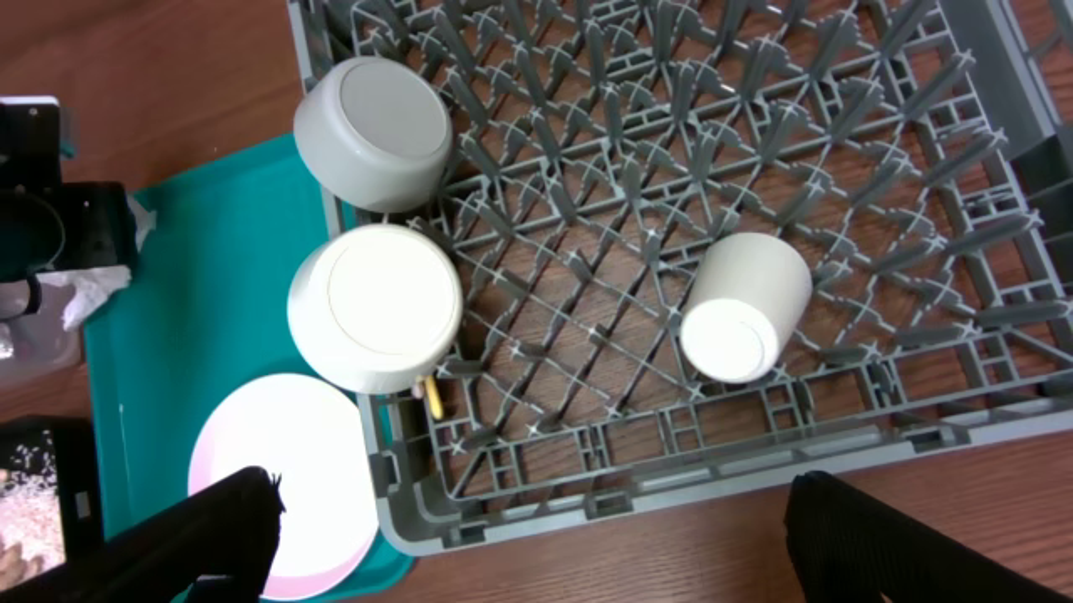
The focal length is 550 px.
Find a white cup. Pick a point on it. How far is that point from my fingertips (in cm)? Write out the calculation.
Where the fingertips would meet: at (530, 498), depth ≈ 9.5 cm
White cup: at (371, 116), depth ≈ 37.6 cm
Ahead = object depth - fingertip depth = 37.6 - 9.5 = 28.1 cm
Right of the fingertips ≈ -11.1 cm
Down from the fingertips ≈ -16.1 cm
Straight-line distance = √(ahead² + right² + down²) = √(28.1² + (-11.1)² + (-16.1)²) = 34.2 cm
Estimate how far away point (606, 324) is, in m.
0.433
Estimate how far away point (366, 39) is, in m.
0.501
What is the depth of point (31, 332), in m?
0.546
